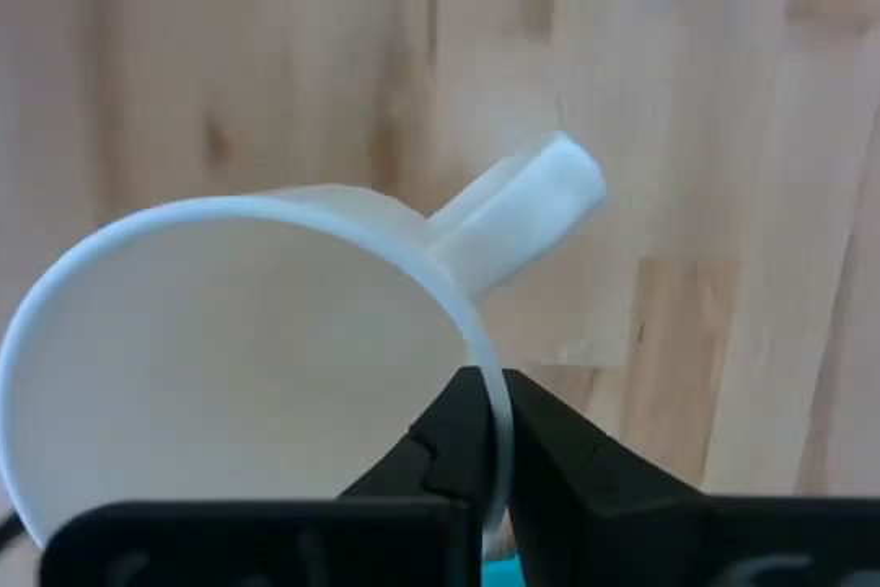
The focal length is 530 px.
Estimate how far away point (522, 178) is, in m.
0.09
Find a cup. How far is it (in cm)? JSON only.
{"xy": [238, 339], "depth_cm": 12.6}
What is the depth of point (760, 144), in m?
0.21
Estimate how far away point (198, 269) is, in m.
0.11
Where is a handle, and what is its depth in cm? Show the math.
Pixel: (532, 196)
Endpoints: (485, 173), (546, 250)
Size in the image = √((546 − 485)² + (250 − 173)²) = 98 px
Actual size ≈ 1.8 cm
Depth = focal length × actual size / size in the image = 530 × 1.8 / 98 = 9.7 cm
